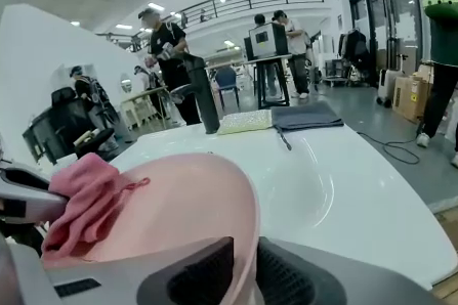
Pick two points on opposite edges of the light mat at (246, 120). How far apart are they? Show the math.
Actual size ~ 12.4 cm
Edge pixels: (220, 124), (271, 118)
Apparent size = sqrt((271 - 220)**2 + (124 - 118)**2) = 51 px
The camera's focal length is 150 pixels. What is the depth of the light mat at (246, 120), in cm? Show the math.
Depth = focal length * actual size / apparent size = 150 * 12.4 / 51 = 36.5 cm
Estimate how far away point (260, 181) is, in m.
0.207
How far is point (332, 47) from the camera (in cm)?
348.1
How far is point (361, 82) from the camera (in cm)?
290.6
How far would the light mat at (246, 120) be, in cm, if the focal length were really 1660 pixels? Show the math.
Depth = focal length * actual size / apparent size = 1660 * 12.4 / 51 = 403.6 cm
